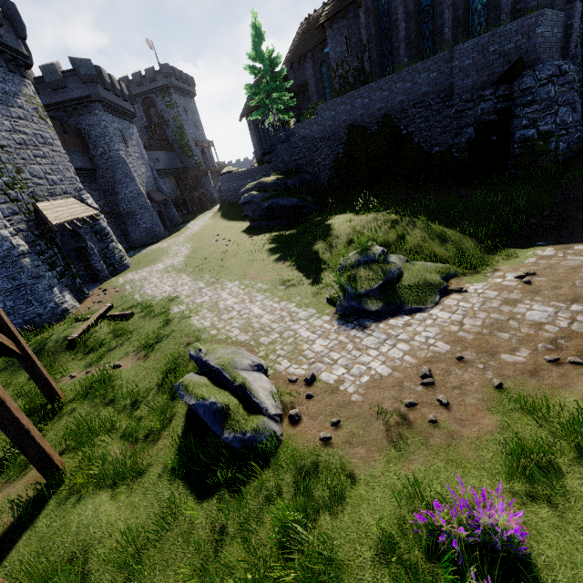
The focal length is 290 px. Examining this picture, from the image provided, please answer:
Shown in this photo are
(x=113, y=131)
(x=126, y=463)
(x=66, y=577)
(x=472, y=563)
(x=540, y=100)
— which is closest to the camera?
(x=472, y=563)

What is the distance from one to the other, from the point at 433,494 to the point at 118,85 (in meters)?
44.7

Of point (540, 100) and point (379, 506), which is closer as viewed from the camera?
point (379, 506)

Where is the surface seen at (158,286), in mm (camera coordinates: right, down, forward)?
(-7630, -288, 16781)

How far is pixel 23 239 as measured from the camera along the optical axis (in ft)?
48.8

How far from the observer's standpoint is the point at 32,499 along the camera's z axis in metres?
5.28

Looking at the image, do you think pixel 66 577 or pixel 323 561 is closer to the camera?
pixel 323 561

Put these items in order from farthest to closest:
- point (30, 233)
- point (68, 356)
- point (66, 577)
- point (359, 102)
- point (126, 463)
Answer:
point (359, 102) → point (30, 233) → point (68, 356) → point (126, 463) → point (66, 577)

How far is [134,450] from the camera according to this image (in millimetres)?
5918

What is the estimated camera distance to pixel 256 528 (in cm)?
431

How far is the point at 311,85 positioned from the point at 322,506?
3612cm

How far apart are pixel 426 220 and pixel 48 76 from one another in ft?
113

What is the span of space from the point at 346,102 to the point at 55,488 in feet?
78.1

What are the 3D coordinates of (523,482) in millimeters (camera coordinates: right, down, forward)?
(3130, 2577, 3936)

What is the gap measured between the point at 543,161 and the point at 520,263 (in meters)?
7.00

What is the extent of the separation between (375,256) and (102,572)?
9.68m

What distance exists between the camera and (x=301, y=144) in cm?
2491

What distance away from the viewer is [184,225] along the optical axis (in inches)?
1505

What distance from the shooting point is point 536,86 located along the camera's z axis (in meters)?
12.5

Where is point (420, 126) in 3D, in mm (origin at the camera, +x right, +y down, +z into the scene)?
(7510, -9633, 16984)

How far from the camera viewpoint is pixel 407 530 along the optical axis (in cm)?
369

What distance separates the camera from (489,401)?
17.7 ft

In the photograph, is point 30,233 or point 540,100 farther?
point 30,233
